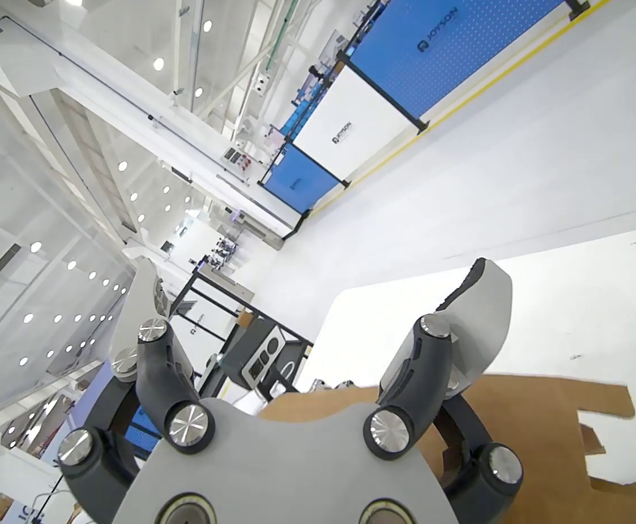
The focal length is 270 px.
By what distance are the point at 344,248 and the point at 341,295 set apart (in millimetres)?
2029

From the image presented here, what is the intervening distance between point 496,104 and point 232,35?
4.478 metres

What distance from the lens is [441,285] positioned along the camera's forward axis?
1.654 ft

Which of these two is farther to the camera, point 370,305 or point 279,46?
point 279,46

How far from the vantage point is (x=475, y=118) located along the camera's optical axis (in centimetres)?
200.8

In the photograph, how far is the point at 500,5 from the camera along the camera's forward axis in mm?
1633

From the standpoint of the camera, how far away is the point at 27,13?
71.08 inches

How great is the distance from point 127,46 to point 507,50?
429.9cm

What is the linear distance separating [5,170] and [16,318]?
2.445 meters

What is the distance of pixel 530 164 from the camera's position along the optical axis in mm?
1348

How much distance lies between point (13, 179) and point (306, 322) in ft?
12.558

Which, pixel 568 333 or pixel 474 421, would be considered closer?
pixel 474 421

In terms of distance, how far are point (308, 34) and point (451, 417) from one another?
543.2 cm

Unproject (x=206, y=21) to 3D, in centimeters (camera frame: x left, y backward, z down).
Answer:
(170.8, -362.5, -365.4)

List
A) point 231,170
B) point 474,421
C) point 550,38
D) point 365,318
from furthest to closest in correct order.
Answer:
1. point 231,170
2. point 550,38
3. point 365,318
4. point 474,421

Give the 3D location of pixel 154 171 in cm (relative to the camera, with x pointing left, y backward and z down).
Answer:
(310.5, -469.6, -167.4)

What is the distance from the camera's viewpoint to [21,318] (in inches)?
147.46

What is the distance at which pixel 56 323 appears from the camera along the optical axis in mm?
4570

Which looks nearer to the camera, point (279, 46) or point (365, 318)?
point (365, 318)

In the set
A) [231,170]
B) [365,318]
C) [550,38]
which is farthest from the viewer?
[231,170]

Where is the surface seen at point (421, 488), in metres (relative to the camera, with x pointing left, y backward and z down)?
(-0.020, -0.054, 0.044)

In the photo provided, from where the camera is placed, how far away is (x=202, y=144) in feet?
11.248

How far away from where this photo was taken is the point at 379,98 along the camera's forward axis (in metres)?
2.587
